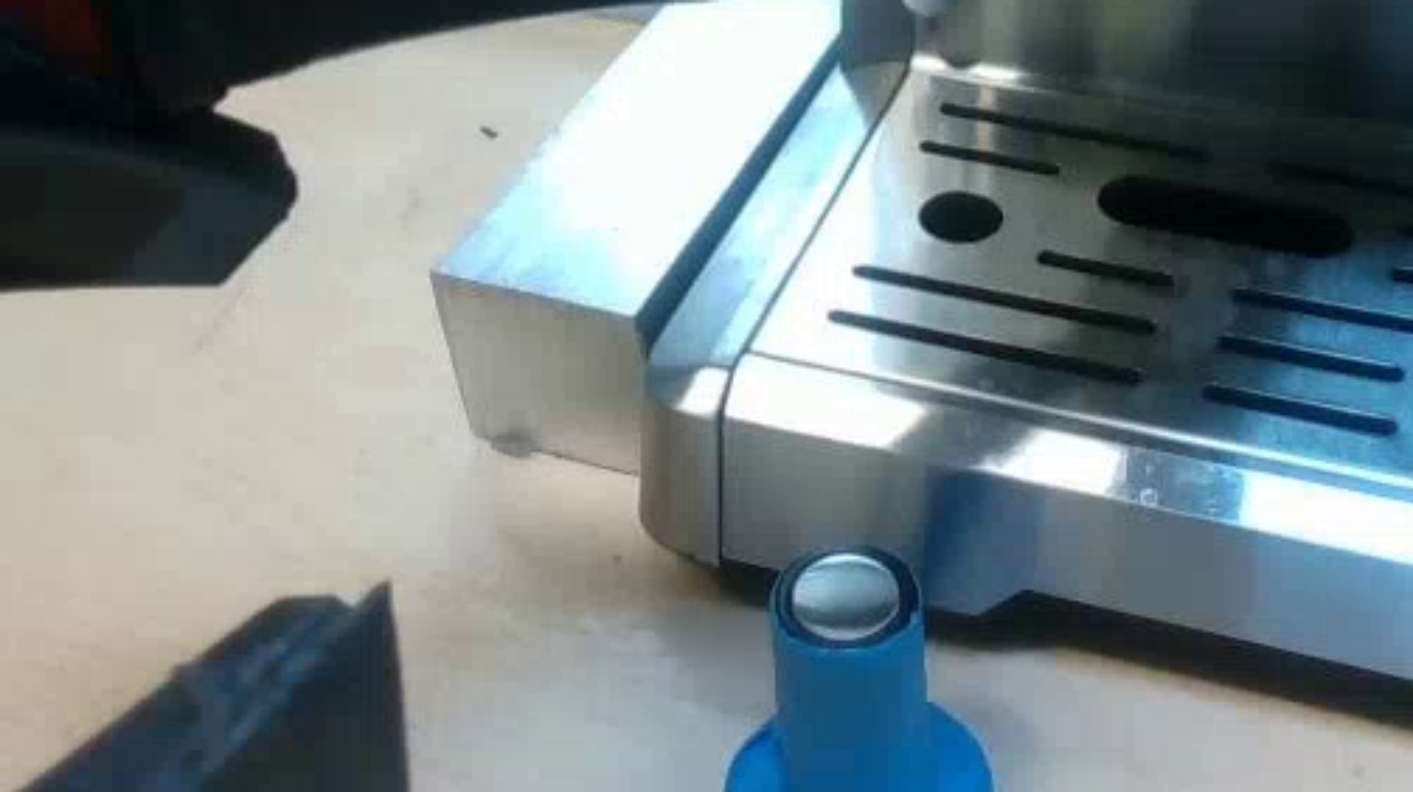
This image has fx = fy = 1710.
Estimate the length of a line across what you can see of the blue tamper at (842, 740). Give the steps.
Real span ≈ 4.3 cm
Edge pixels: (748, 740), (976, 740)
Span in pixels = 976 − 748 = 228 px
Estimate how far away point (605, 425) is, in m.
0.392
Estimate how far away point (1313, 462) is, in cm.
32.2
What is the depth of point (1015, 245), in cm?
37.3
